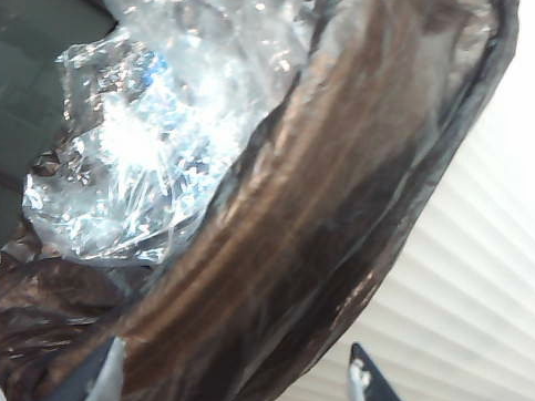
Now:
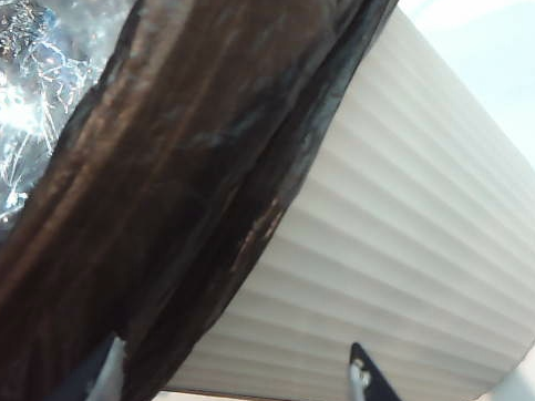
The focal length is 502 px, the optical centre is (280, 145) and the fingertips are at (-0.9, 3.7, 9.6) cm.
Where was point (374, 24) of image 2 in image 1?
[470, 120]
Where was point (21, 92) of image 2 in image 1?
[135, 127]
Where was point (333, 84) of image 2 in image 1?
[430, 173]
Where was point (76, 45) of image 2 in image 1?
[186, 91]
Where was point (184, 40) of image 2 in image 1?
[318, 142]
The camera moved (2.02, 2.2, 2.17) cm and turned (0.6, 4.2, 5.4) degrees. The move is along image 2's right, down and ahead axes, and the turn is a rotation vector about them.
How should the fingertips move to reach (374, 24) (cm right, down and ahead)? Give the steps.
Same point in image 1: (470, 120)
Lens distortion: small
Without the rotation = (470, 120) rotated by (-0.6, -4.2, -5.4) degrees = (426, 110)
Parallax in y = 110 - 24 = 86 px
Pixels from centre = 110 - 145 = -35 px
Depth = (focal length * move down - pixels from centre * move ahead) / parallax = (502 * 2.2 - (-35) * 2.17) / 86 = (1104.4 - (-75.95)) / 86 = 1180.35 / 86 = 13.7 cm
Right of the camera = (x - centre x) * depth / focal length = (374 - 280) * 13.7 / 502 = 2.6 cm
Down from the camera = (y - centre y) * depth / focal length = (24 - 145) * 13.7 / 502 = -3.3 cm
From the fingertips = (right, down, depth) - fingertips = (2.6, -3.3, 13.7) - (-0.9, 3.7, 9.6) = (3.5, -7.0, 4.1) cm
Between the fingers? no
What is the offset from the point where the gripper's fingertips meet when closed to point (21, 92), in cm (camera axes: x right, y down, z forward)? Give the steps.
Same point in image 1: (135, 127)
Lens distortion: small
Without the rotation = (135, 127) rotated by (-0.6, -4.2, -5.4) degrees = (93, 148)
Parallax in x = 93 - 21 = 72 px
Pixels from centre = 93 - 280 = -187 px
Depth = (focal length * move right - pixels from centre * move ahead) / parallax = (502 * 2.02 - (-187) * 2.17) / 72 = (1014.04 - (-405.79)) / 72 = 1419.83 / 72 = 19.7 cm
Right of the camera = (x - centre x) * depth / focal length = (21 - 280) * 19.7 / 502 = -10.2 cm
Down from the camera = (y - centre y) * depth / focal length = (92 - 145) * 19.7 / 502 = -2.1 cm
From the fingertips = (right, down, depth) - fingertips = (-10.2, -2.1, 19.7) - (-0.9, 3.7, 9.6) = (-9.3, -5.8, 10.1) cm
Between the fingers? no
